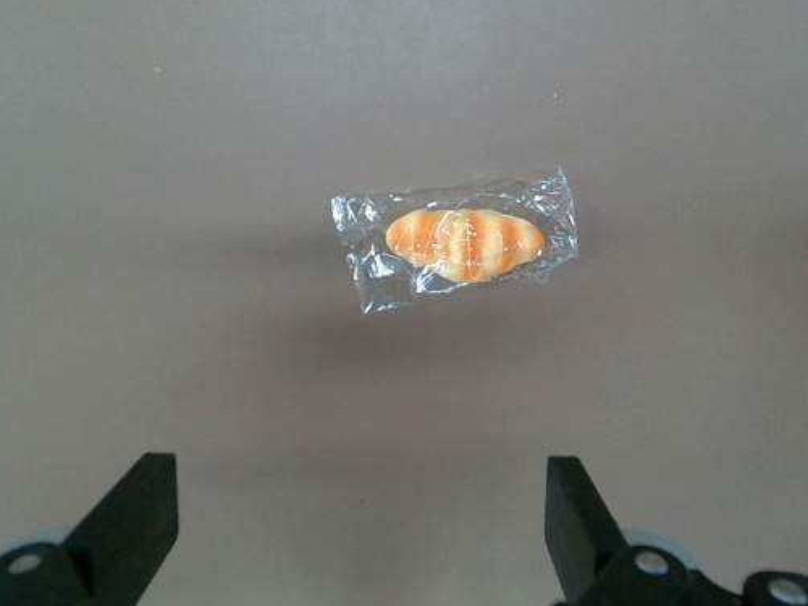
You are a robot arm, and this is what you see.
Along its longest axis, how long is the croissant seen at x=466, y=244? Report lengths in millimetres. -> 130
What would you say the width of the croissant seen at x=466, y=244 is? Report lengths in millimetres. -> 60
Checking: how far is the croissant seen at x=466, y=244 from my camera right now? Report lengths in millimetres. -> 520
